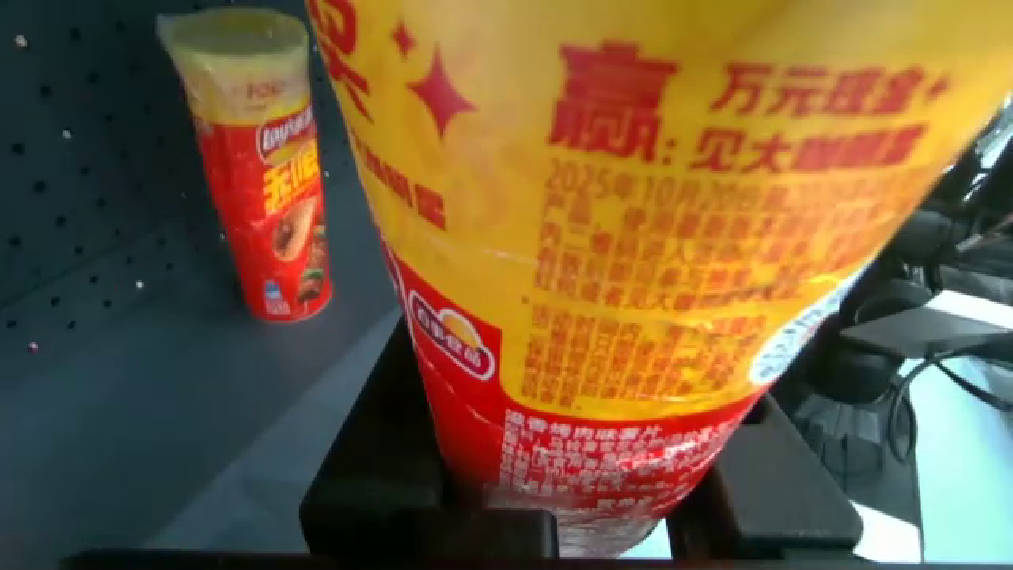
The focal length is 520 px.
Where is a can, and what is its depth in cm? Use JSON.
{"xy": [238, 48], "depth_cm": 27.3}
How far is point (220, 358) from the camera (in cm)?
37.2
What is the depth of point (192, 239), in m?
0.41
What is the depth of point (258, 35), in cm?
28.5
